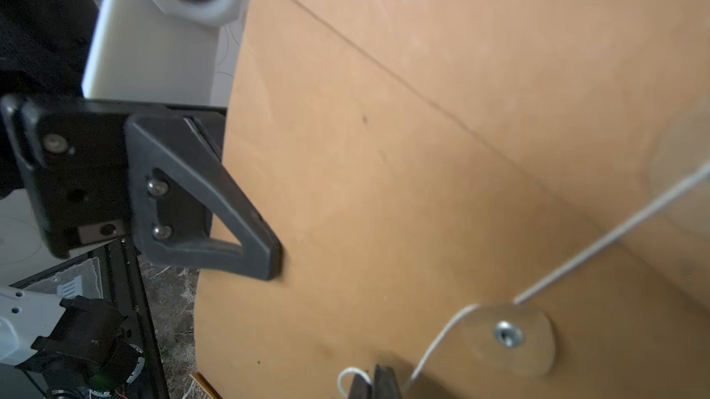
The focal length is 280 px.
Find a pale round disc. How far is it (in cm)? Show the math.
Pixel: (525, 360)
Edges: (466, 343), (553, 336)
Size in the image = sqrt((553 - 466)^2 + (343 - 336)^2) = 87 px
Physical size: about 2.1 cm
Depth = focal length * physical size / size in the image = 280 * 2.1 / 87 = 6.8 cm
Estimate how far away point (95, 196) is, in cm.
12.2
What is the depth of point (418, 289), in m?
0.081
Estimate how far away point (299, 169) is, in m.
0.091
